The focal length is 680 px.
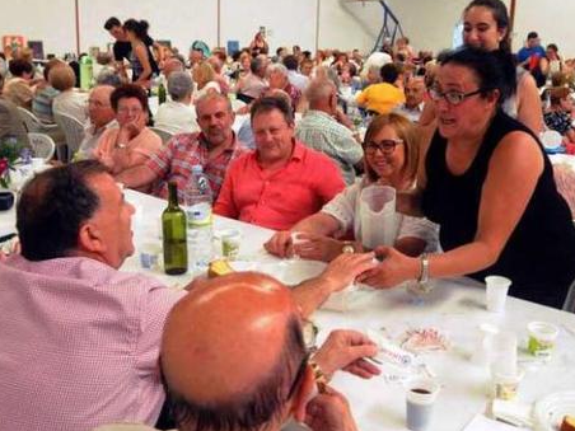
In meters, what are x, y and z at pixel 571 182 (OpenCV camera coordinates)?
(1.37, -0.16, 3.43)

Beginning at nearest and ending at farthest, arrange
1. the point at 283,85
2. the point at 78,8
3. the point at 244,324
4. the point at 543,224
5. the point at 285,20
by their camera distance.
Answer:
the point at 244,324
the point at 543,224
the point at 283,85
the point at 78,8
the point at 285,20

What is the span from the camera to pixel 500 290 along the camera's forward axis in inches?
79.7

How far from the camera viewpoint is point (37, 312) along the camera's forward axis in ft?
4.20

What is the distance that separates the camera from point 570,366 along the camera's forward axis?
5.66 ft

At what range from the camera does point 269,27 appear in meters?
17.2

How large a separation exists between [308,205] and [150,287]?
6.14 feet

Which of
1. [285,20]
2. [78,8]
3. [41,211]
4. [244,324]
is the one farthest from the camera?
[285,20]

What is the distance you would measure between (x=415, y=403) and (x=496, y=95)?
1047 mm

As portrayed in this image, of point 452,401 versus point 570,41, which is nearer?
point 452,401

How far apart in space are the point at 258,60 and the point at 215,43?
23.9 ft

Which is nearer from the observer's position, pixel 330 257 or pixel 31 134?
pixel 330 257

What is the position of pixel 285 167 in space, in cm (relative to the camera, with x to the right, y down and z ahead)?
(-1, -23, 323)

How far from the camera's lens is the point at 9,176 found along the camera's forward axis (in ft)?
11.9

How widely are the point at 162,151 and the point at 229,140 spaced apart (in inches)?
17.3

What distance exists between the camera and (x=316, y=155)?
3.28 meters

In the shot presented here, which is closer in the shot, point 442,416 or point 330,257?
point 442,416

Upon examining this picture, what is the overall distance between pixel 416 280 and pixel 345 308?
0.79 feet

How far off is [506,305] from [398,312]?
0.33 m

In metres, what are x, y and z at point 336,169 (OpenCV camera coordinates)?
(0.23, -0.22, 3.32)

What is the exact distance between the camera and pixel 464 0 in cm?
1896

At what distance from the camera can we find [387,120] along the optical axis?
108 inches

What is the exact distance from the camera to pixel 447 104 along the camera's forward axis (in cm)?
208
